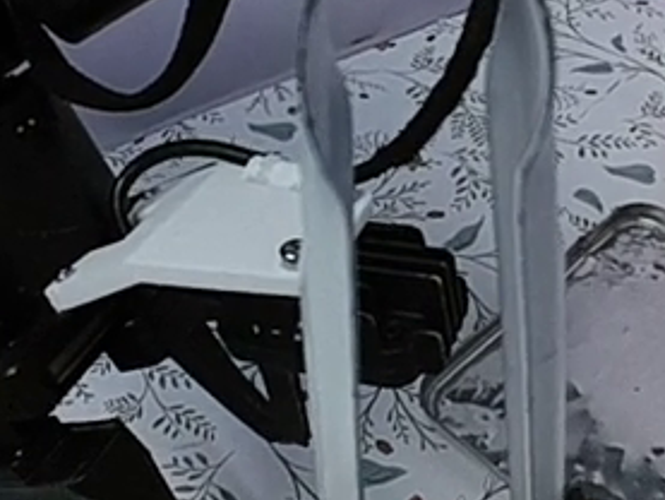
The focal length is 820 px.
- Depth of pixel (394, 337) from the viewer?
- 17.6 centimeters
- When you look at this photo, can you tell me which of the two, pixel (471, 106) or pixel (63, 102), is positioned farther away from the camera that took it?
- pixel (471, 106)
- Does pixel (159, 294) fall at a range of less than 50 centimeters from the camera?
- yes
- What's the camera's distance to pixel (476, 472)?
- 33.5 centimeters
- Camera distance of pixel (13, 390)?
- 18.6 centimeters
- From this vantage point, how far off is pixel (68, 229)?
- 20.4 centimeters
